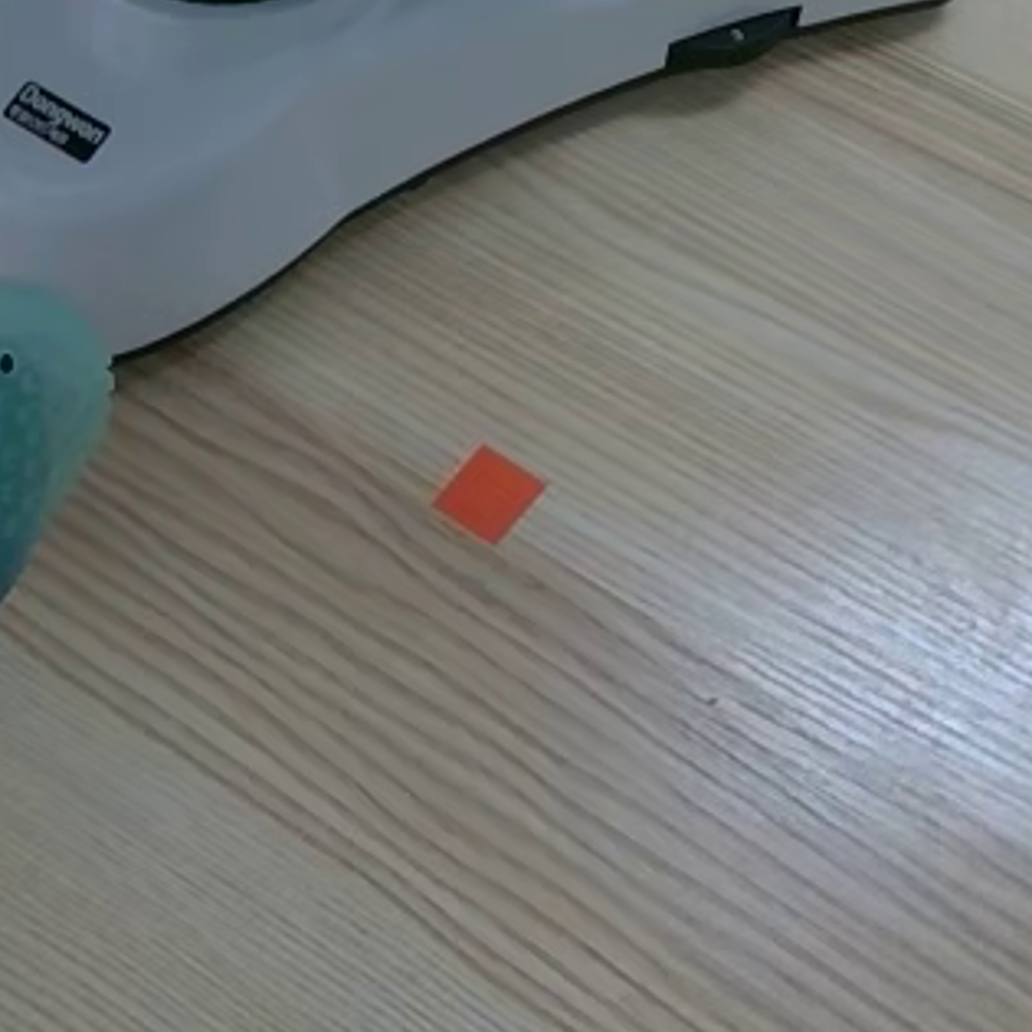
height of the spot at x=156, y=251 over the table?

The spot at x=156, y=251 is 0.041 meters above the table.

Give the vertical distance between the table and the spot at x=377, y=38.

Relative to the table, the height of the spot at x=377, y=38 is 0.064 meters.

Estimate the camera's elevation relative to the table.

The camera is 0.285 meters above the table.

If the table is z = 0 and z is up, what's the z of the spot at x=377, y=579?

Relative to the table, the height of the spot at x=377, y=579 is 0.000 meters.

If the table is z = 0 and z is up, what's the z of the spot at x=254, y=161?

The spot at x=254, y=161 is 0.053 meters above the table.

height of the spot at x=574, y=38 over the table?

The spot at x=574, y=38 is 0.041 meters above the table.

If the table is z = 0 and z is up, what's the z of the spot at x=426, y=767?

The spot at x=426, y=767 is 0.000 meters above the table.

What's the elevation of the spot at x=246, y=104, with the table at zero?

Relative to the table, the height of the spot at x=246, y=104 is 0.063 meters.

